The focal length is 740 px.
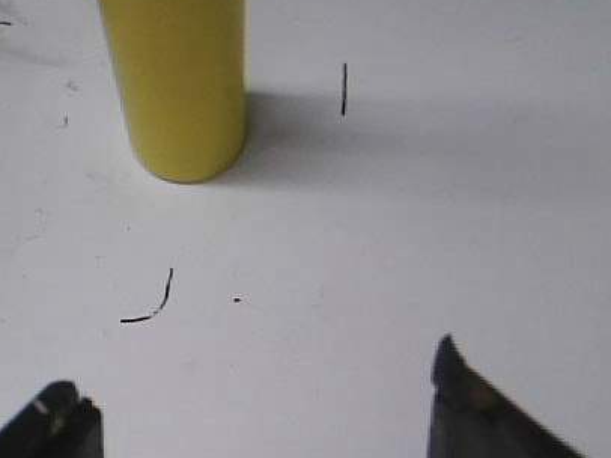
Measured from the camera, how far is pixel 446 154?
1.338 feet

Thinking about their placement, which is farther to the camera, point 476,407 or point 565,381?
point 565,381

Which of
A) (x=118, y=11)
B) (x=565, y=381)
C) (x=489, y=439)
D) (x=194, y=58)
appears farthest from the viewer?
(x=565, y=381)

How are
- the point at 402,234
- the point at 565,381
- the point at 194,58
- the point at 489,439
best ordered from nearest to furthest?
the point at 489,439, the point at 194,58, the point at 565,381, the point at 402,234

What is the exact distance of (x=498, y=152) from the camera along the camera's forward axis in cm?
41.1

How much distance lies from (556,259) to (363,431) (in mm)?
132

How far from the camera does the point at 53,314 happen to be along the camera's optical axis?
13.65 inches

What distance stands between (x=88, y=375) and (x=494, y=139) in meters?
0.25

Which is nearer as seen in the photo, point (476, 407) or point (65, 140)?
point (476, 407)

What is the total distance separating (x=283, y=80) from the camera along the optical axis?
426 mm

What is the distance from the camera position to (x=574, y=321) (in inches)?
14.34

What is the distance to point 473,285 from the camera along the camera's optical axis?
14.56 inches

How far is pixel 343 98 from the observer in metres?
0.42

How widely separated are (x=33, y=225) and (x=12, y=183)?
2.9cm

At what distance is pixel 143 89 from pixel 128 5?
5.0 cm

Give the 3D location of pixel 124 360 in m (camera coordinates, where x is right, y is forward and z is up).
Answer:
(-0.084, 0.339, -0.061)

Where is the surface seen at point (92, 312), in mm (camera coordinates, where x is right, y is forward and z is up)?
(-102, 348, -40)

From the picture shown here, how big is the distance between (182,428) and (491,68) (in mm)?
268

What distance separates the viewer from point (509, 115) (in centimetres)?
42.4

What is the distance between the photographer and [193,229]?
1.230 feet

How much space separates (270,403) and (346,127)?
160 millimetres

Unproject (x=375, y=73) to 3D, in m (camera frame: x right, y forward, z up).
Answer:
(0.040, 0.433, 0.090)

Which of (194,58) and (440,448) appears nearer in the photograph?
(440,448)
